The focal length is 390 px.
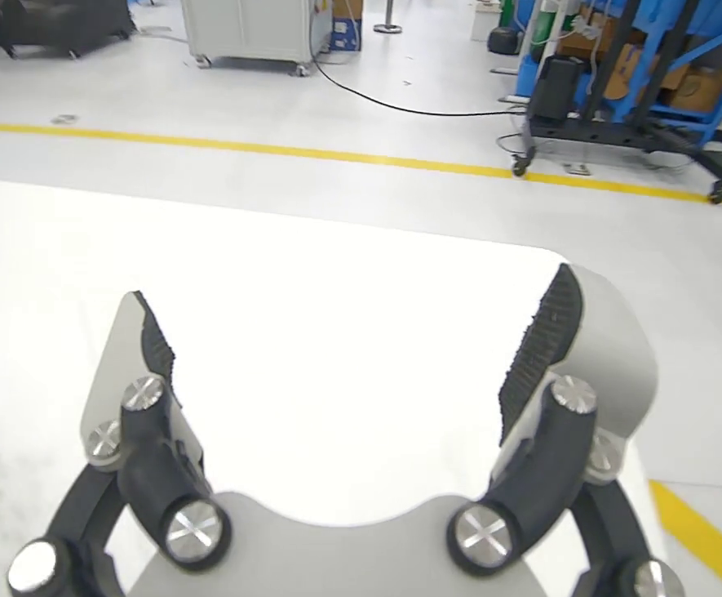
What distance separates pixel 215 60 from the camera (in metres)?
2.892

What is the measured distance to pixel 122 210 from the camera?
434 mm

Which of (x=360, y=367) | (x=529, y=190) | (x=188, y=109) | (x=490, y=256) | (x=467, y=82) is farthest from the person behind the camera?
(x=467, y=82)

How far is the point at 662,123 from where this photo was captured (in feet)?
6.761

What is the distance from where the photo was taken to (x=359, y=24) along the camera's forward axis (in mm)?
3198

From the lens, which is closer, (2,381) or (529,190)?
(2,381)

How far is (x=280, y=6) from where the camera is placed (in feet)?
8.002

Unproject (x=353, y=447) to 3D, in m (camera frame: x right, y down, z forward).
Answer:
(-0.005, 0.102, 0.277)

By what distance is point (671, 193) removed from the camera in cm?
187.9

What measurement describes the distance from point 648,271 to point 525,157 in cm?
72.2

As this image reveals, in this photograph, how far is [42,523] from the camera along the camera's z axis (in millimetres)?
220

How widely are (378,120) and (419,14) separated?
124.74 inches

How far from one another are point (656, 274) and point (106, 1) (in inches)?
176.47

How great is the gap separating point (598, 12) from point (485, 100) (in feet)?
2.594

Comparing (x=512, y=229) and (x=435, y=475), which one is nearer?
(x=435, y=475)

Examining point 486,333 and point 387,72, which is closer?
point 486,333

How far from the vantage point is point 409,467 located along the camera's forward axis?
0.893ft

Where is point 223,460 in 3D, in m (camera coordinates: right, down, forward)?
(-0.093, 0.109, 0.260)

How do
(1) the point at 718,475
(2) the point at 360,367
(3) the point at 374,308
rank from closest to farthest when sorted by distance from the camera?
(2) the point at 360,367
(3) the point at 374,308
(1) the point at 718,475

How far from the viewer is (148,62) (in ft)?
9.274

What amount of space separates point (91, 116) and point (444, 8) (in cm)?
449.5

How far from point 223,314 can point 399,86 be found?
279.9cm

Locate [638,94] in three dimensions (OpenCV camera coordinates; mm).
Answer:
(1533, -1120, 2123)
